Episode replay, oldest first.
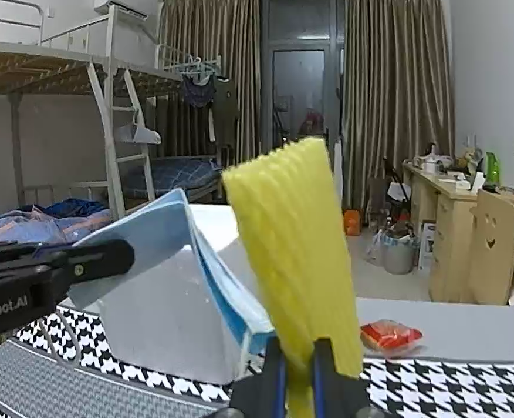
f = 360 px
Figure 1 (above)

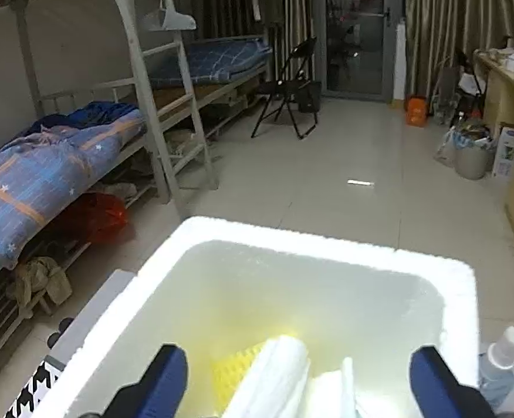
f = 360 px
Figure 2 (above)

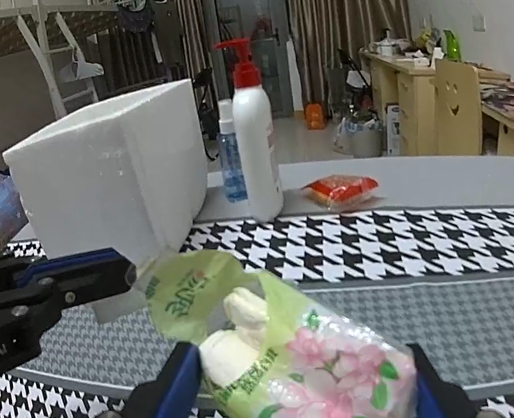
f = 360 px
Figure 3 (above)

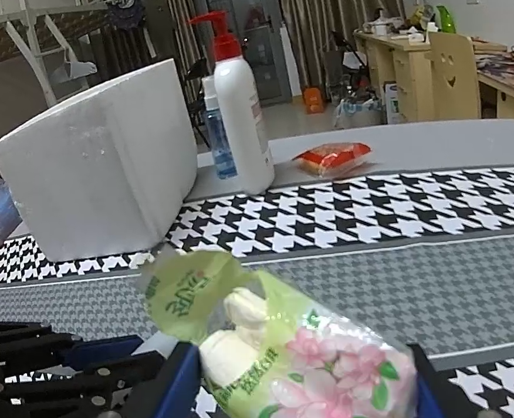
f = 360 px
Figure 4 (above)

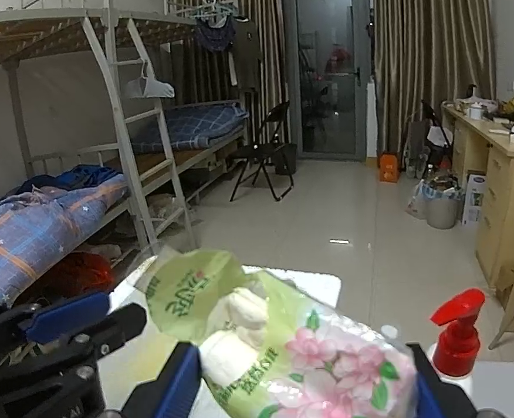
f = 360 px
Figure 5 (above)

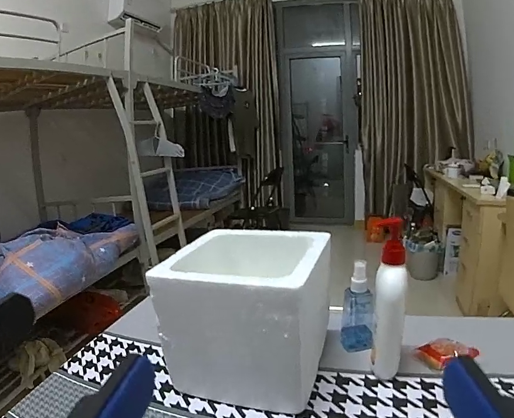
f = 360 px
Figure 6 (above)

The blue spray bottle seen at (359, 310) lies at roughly 1.5 feet from the camera.
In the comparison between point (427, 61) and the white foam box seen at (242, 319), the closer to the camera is the white foam box seen at (242, 319).
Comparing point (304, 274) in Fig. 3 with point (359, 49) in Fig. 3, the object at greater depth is point (359, 49) in Fig. 3.
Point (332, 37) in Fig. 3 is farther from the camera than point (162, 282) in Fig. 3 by 10.6 feet.
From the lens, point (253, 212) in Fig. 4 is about 1.2 feet away.
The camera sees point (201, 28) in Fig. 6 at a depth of 13.0 feet.
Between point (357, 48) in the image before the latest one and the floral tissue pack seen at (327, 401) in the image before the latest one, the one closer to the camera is the floral tissue pack seen at (327, 401) in the image before the latest one.
